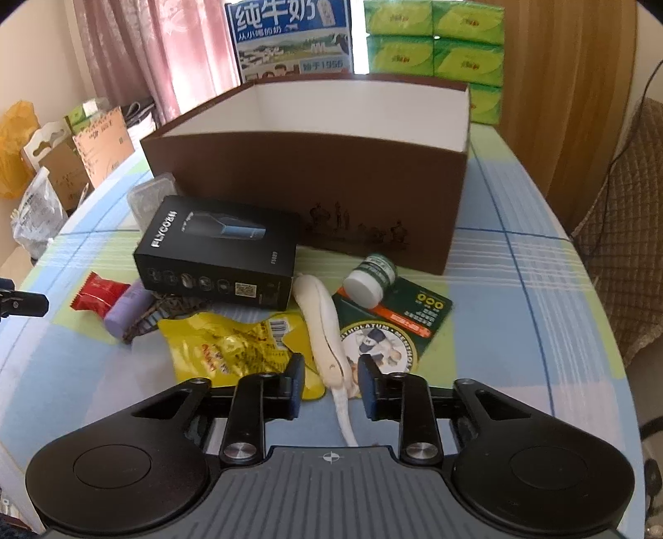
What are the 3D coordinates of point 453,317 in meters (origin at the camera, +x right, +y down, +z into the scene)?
(0.099, 0.025, 0.236)

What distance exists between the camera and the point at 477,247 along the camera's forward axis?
0.286m

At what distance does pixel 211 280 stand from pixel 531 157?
32.31 inches

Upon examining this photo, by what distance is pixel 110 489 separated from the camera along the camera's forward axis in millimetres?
36

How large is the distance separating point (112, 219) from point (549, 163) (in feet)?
3.296

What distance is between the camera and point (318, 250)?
30.5cm

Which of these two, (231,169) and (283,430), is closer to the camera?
(283,430)

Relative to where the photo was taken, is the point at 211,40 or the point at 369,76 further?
the point at 211,40

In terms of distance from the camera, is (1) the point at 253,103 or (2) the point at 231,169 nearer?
(2) the point at 231,169

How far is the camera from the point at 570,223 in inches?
28.95

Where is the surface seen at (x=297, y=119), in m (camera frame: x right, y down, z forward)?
(-0.054, -0.276, 0.460)

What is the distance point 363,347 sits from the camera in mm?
226

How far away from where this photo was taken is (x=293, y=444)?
18.2 cm

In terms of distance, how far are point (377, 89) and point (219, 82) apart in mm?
1372

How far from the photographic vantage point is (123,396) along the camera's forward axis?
209 mm

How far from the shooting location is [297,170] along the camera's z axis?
242 millimetres

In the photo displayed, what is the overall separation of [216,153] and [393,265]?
0.192 meters
